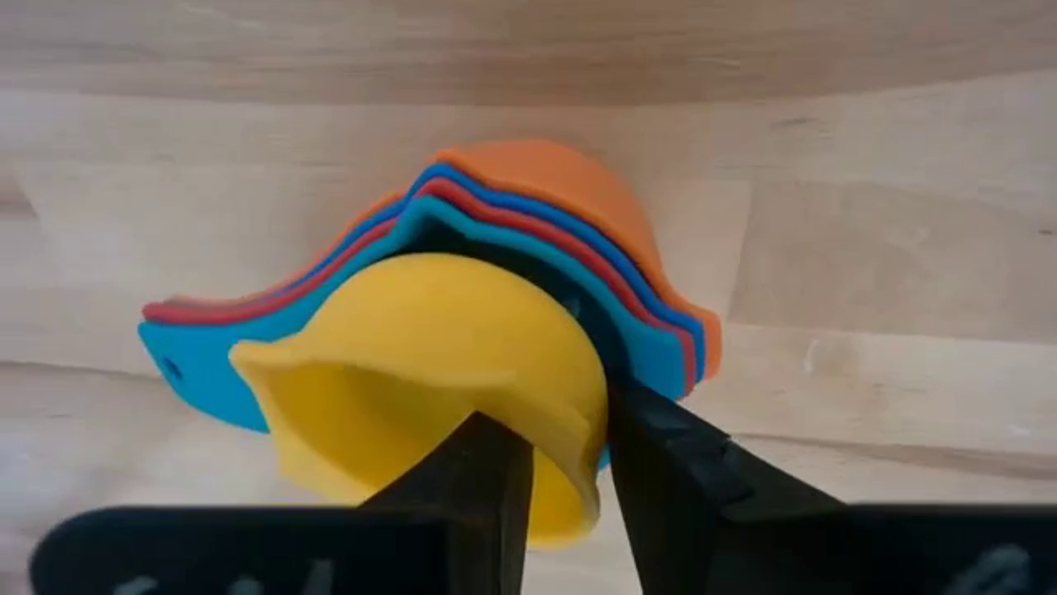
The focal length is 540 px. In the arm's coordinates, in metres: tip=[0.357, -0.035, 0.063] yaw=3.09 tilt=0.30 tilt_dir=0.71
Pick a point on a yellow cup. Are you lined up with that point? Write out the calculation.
Yellow cup: pixel (430, 372)
Going straight down, the gripper lands at: (574, 391)
Offset right in the image ≈ -0.022 m
Offset up in the image ≈ 0.018 m
Image right, in the arm's axes = (cos(yaw), sin(yaw)) = (cos(3.09), sin(3.09)) = (-0.999, 0.052)
Image up, in the arm's axes = (-sin(yaw), cos(yaw)) = (-0.052, -0.999)
Move = offset right * image right + offset up * image up = -0.022 * (-0.999, 0.052) + 0.018 * (-0.052, -0.999) = (0.021, -0.019) m
Target = tip + move = (0.357, -0.035) + (0.021, -0.019) = (0.378, -0.054) m
Length of the move = sqrt(0.021^2 + (-0.019)^2) = 0.028 m
Lined up (within 0.02 m)? 0.028 >= 0.02, so no
